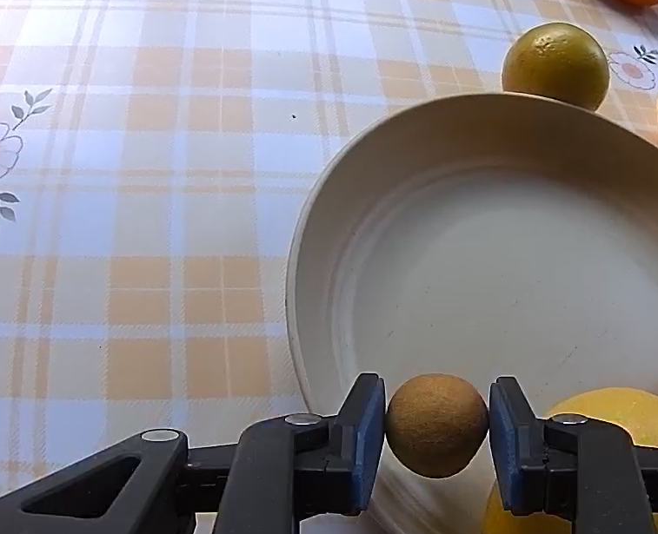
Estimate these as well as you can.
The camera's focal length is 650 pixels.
Am I right that pixel (x=527, y=223) is closer to the camera than pixel (x=449, y=353), or not? Answer yes or no.
No
What distance separates pixel (x=57, y=123) from the camera?
Around 9.0 inches
Work out how far pixel (x=125, y=191) is from pixel (x=529, y=102).
Around 6.1 inches
Let me check the distance from pixel (x=527, y=223) to pixel (x=449, y=353).
Around 2.6 inches
Given 20 inches, is pixel (x=125, y=191) nearer the camera than that? Answer yes or no.
Yes
Work out how far pixel (x=529, y=102) is from the camera's viewpoint.
Around 9.4 inches
Let me check the distance from pixel (x=407, y=289) to pixel (x=504, y=307).
Around 1.4 inches
Judge whether pixel (x=504, y=307) lies more than 6 inches away from the camera. Answer yes or no.
Yes
